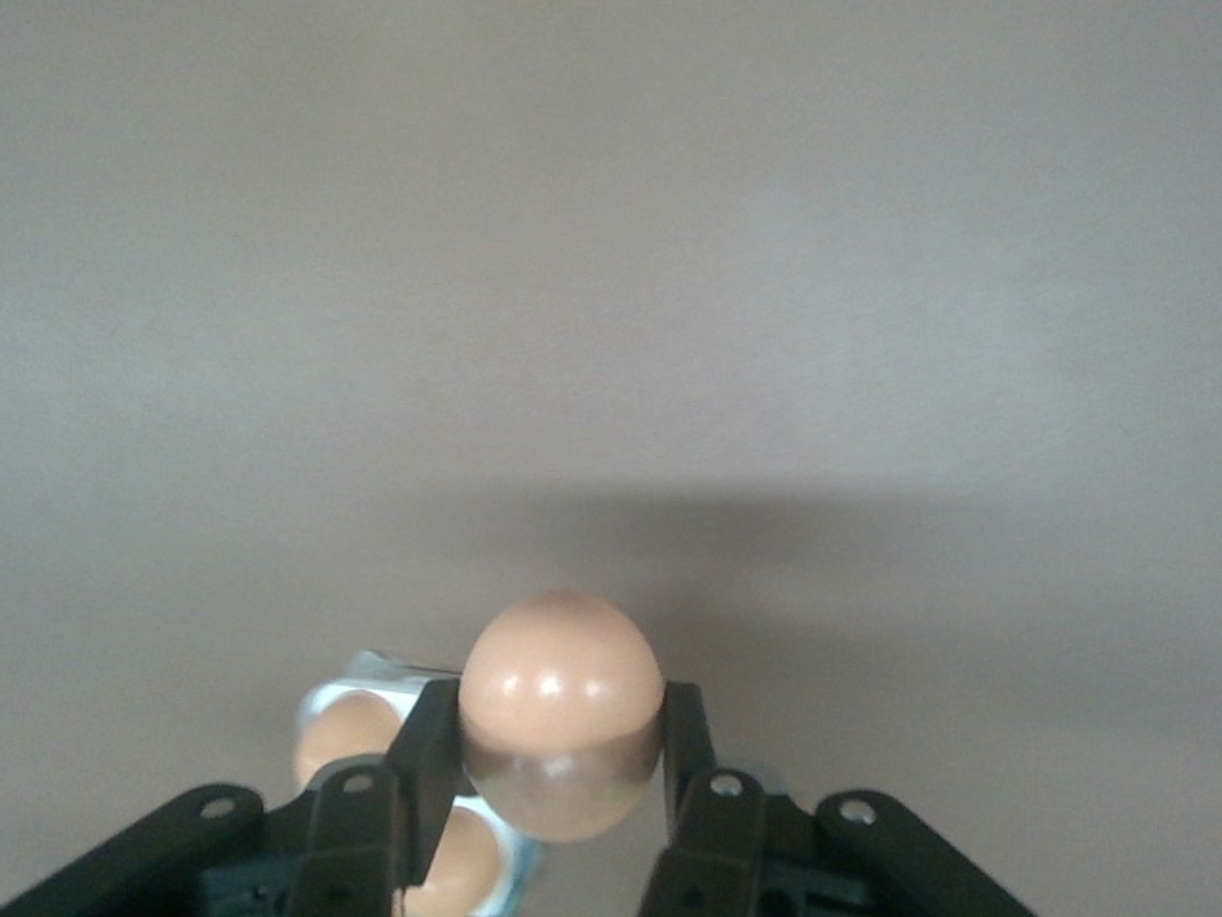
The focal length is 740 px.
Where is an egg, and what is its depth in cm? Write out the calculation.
Pixel: (562, 688)
Edge pixels: (562, 591), (562, 841)
Size in the image = 841 - 591 = 250 px
Real size ≈ 4.8 cm
Depth = focal length · real size / size in the image = 740 · 4.8 / 250 = 14.2 cm
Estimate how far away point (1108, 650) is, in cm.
27.2
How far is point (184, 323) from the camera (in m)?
0.37
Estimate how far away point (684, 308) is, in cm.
30.9
